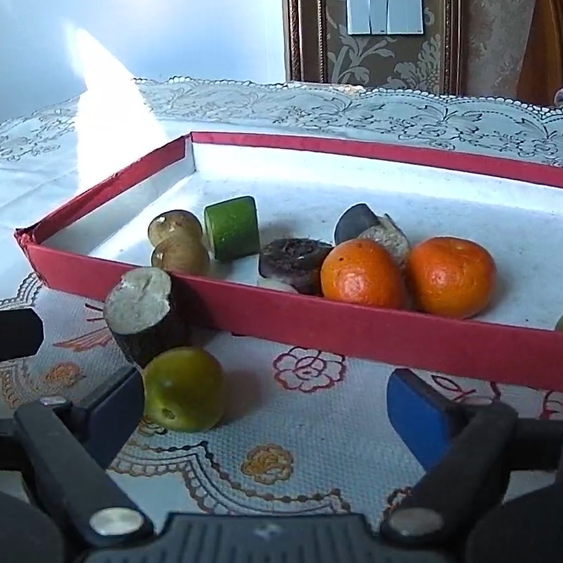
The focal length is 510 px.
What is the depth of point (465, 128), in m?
0.50
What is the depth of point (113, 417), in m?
0.10
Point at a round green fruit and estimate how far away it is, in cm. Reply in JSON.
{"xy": [184, 381], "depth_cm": 17.4}
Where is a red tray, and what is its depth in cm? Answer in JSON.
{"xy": [553, 230], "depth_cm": 29.8}
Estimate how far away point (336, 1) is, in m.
0.88
